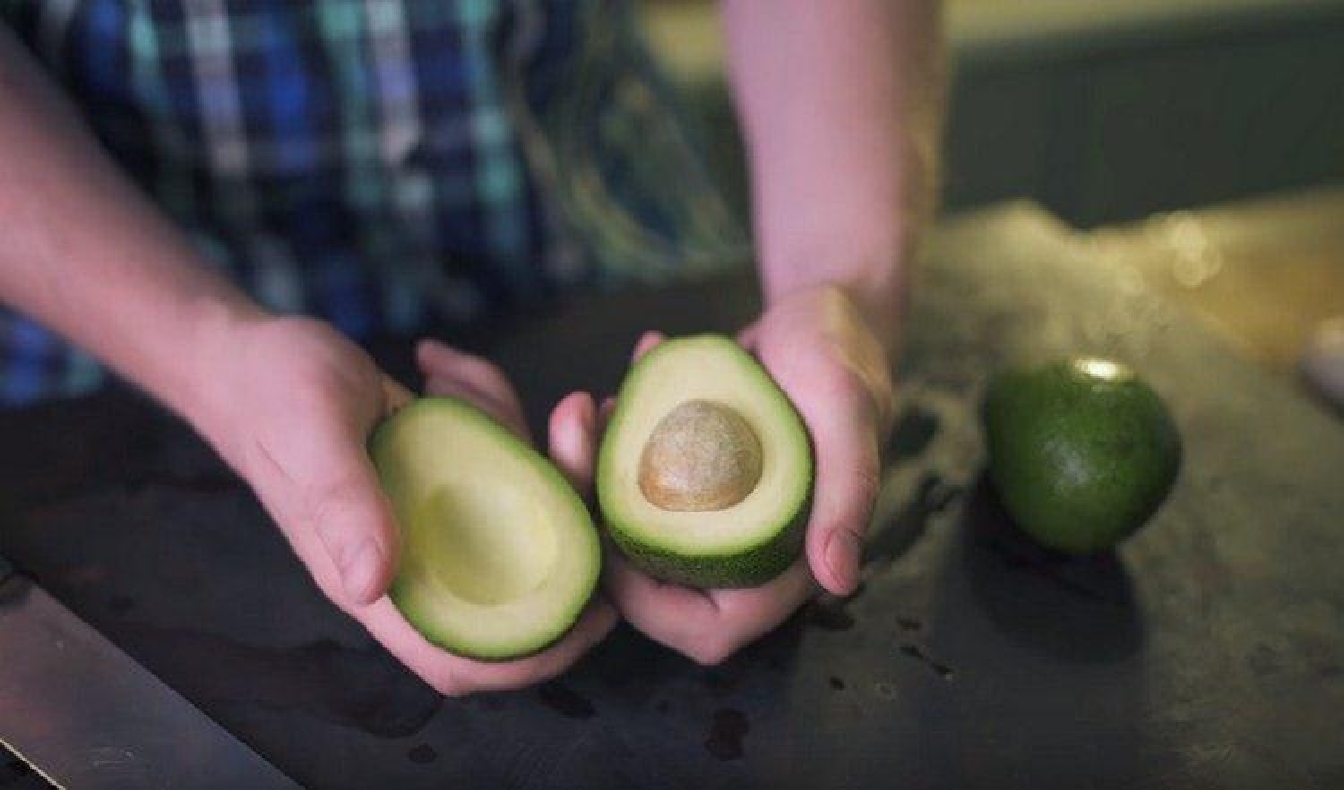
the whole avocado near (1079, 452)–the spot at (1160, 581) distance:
6.7 cm
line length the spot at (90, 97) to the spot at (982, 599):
43.4 cm
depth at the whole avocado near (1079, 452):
79.8 cm
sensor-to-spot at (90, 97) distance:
90.1 cm
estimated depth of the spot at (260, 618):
79.1 cm
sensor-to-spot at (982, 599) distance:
81.0 cm
